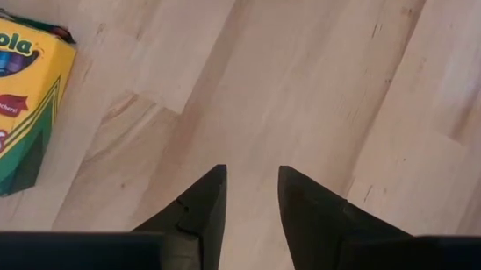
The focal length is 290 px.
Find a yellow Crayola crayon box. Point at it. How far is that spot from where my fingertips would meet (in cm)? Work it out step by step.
Where the fingertips would meet: at (259, 175), depth ≈ 10.9 cm
Yellow Crayola crayon box: at (11, 58), depth ≈ 15.9 cm
Forward = object depth − fingertip depth = 15.9 − 10.9 = 5.0 cm
Right of the fingertips ≈ -13.4 cm
Down from the fingertips ≈ -5.7 cm
Total distance = √(forward² + right² + down²) = √(5.0² + (-13.4)² + (-5.7)²) = 15.4 cm
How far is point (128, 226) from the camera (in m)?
0.196
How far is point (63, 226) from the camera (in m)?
0.189
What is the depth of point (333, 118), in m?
0.220
